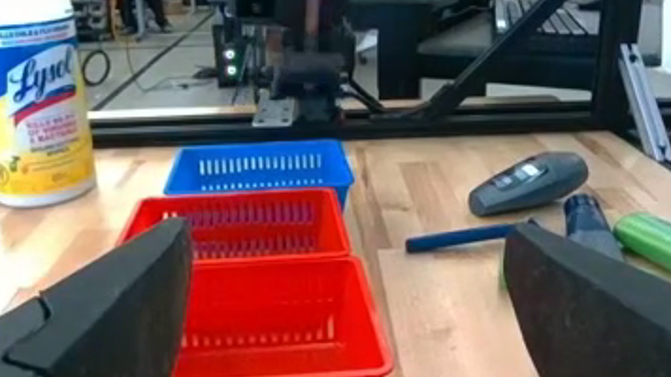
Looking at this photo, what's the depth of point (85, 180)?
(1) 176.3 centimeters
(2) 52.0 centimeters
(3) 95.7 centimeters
2
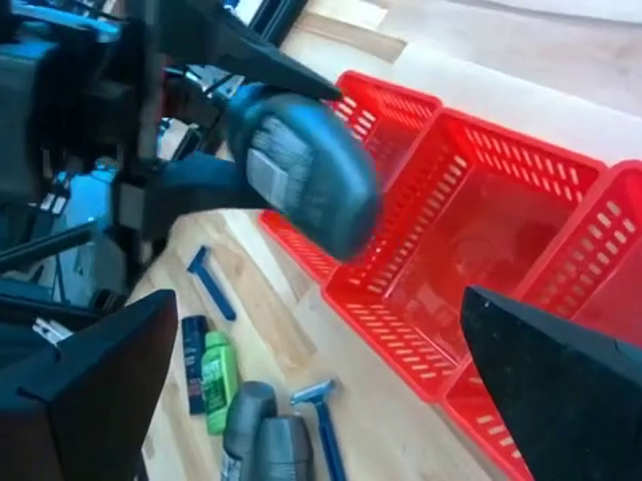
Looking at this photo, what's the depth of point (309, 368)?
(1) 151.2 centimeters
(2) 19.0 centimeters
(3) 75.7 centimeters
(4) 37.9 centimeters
4
